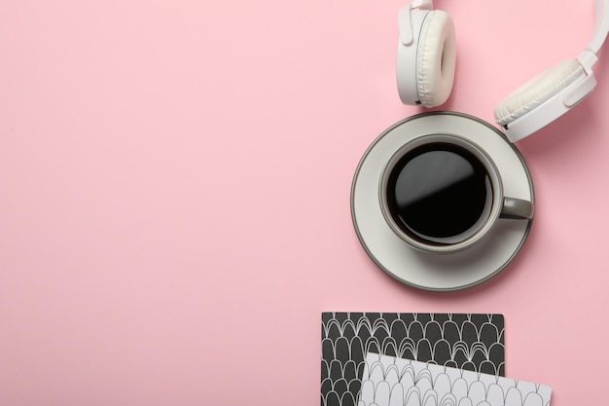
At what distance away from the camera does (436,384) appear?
806mm

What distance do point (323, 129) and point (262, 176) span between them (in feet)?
0.35

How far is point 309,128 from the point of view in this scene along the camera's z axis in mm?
864

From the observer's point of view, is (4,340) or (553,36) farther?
(4,340)

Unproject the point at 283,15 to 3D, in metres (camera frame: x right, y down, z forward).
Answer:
(-0.03, -0.26, 0.87)

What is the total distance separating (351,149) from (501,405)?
1.23ft

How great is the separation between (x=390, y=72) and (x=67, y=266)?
1.81 ft

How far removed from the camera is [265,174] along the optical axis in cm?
88

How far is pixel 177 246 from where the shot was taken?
905 mm

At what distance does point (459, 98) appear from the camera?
81 cm

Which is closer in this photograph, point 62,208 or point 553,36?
point 553,36

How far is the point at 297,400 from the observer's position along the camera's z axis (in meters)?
0.87

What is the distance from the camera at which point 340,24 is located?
2.79ft

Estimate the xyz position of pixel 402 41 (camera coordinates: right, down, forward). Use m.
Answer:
(0.11, -0.18, 0.71)

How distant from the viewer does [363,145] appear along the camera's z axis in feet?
2.77

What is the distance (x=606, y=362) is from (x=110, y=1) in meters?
0.84

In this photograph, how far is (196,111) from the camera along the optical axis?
2.95 feet

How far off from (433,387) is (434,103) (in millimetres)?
358

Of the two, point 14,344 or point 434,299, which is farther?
point 14,344

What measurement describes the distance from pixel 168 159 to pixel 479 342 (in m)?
0.49

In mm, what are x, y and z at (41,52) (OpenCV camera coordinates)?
(-400, -229, 958)
